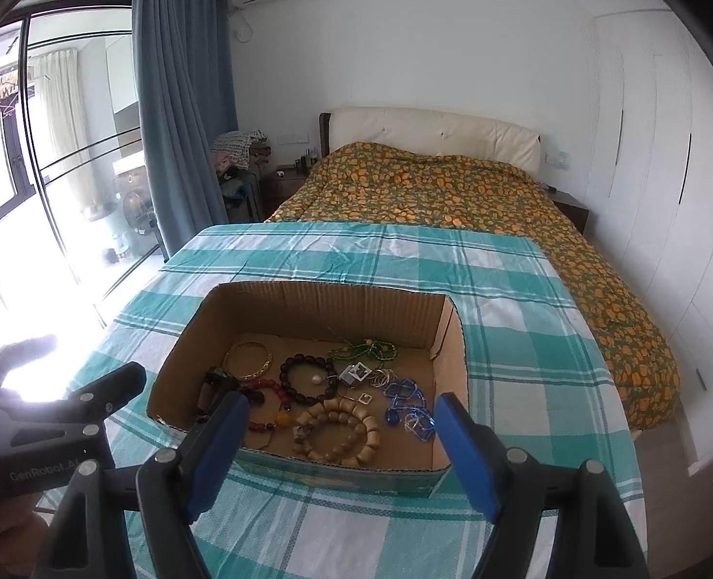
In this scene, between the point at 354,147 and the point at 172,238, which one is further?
the point at 354,147

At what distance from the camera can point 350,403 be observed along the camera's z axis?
11.56 inches

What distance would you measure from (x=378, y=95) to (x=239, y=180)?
49.17 inches

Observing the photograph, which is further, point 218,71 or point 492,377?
point 218,71

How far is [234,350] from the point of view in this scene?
36.9 cm

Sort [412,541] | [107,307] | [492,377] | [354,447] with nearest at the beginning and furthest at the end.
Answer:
[412,541] → [354,447] → [492,377] → [107,307]

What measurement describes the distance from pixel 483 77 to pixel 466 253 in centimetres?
205.1

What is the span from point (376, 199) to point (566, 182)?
5.940 feet

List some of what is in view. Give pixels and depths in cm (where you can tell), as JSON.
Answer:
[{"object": "gold bangle", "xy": [248, 360]}, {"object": "open cardboard box", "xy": [451, 346], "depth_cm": 29.6}, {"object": "tan wooden bead bracelet", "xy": [342, 431]}, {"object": "blue curtain", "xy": [181, 123], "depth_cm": 134.2}, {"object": "green bead strand", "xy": [364, 350]}, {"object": "dark bead bracelet", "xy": [308, 379]}]

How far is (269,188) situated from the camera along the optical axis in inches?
90.56

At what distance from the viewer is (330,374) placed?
33.5 centimetres

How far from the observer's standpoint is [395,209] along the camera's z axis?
4.968ft

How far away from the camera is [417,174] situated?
1.83m

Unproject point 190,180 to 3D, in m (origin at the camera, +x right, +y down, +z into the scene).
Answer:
(-0.994, -0.684, 1.522)

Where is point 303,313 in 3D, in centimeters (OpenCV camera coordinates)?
(-6.5, 2.9, 36.0)

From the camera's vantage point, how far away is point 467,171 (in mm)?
1840

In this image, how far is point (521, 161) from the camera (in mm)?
1872

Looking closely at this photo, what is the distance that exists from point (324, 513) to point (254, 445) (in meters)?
0.10
